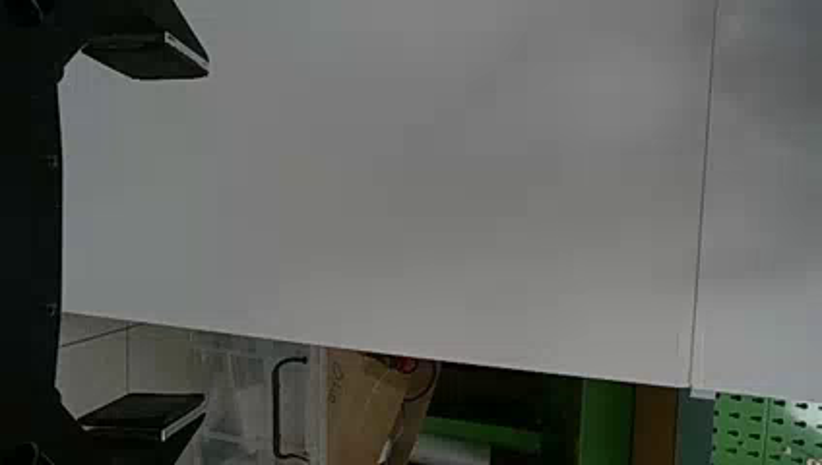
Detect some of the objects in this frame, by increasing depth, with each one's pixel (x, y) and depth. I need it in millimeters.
cardboard box: [371, 403], 782 mm
green perforated panel: [747, 431], 1139 mm

